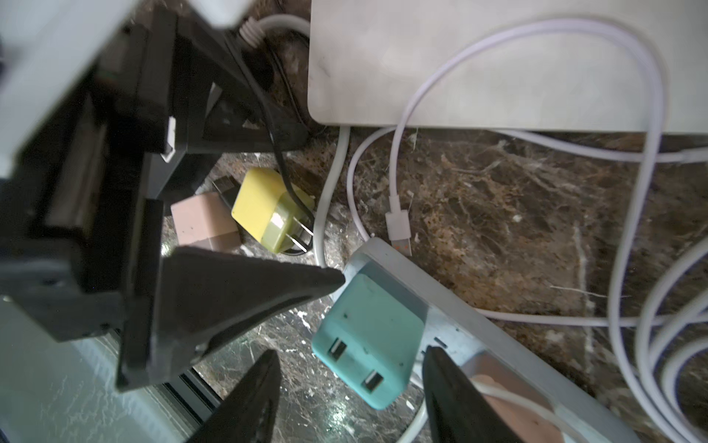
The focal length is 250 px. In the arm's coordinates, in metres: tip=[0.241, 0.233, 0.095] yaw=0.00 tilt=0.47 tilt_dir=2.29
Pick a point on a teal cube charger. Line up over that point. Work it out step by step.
Teal cube charger: at (370, 333)
Going straight down, the gripper lands at: (360, 349)
Offset right in the picture ≈ 0.003 m
Offset up in the picture ≈ 0.005 m
Picture right, in the arm's axes = (cos(yaw), sin(yaw)) = (cos(0.00), sin(0.00)) = (1.000, 0.000)
Picture up, in the arm's axes = (-sin(yaw), cos(yaw)) = (0.000, 1.000)
Move = offset right × picture right + offset up × picture up = 0.003 × (1.000, 0.000) + 0.005 × (0.000, 1.000) = (0.003, 0.005) m
Goal = tip + move = (0.241, 0.233) + (0.003, 0.005) = (0.244, 0.238) m
Distance to move = √(0.003² + 0.005²) = 0.006 m
Lined up already (within 0.02 m)? 0.006 < 0.02, so yes
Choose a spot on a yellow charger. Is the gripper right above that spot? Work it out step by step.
Yellow charger: at (271, 217)
Going straight down, the gripper lands at: (360, 349)
Offset right in the picture ≈ -0.075 m
Offset up in the picture ≈ 0.044 m
Picture right, in the arm's axes = (cos(yaw), sin(yaw)) = (cos(0.00), sin(0.00)) = (1.000, 0.000)
Picture up, in the arm's axes = (-sin(yaw), cos(yaw)) = (0.000, 1.000)
Move = offset right × picture right + offset up × picture up = -0.075 × (1.000, 0.000) + 0.044 × (0.000, 1.000) = (-0.075, 0.044) m
Goal = tip + move = (0.241, 0.233) + (-0.075, 0.044) = (0.166, 0.277) m
Distance to move = √((-0.075)² + 0.044²) = 0.087 m
Lined up (within 0.02 m)? 0.087 ≥ 0.02, so no
